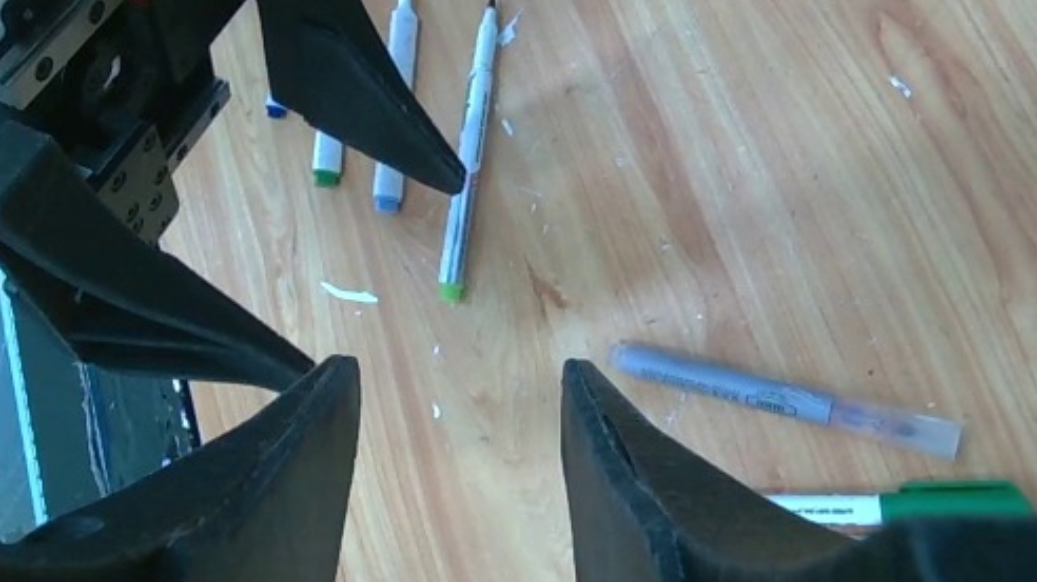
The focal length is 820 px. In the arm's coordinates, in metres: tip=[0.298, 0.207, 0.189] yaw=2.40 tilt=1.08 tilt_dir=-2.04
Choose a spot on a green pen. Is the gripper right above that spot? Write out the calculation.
Green pen: pixel (966, 498)
Going straight down, the gripper lands at: (676, 389)
Error right in the image ≈ 0.090 m
Error up in the image ≈ -0.034 m
Image right, in the arm's axes = (cos(yaw), sin(yaw)) = (cos(2.40), sin(2.40)) = (-0.737, 0.675)
Image up, in the arm's axes = (-sin(yaw), cos(yaw)) = (-0.675, -0.737)
Move = error right × image right + error up × image up = 0.090 × (-0.737, 0.675) + (-0.034) × (-0.675, -0.737) = (-0.043, 0.086) m
Target = tip + move = (0.298, 0.207) + (-0.043, 0.086) = (0.255, 0.293) m
Distance to move = √((-0.043)² + 0.086²) = 0.096 m
Lined up (within 0.02 m)? 0.096 ≥ 0.02, so no
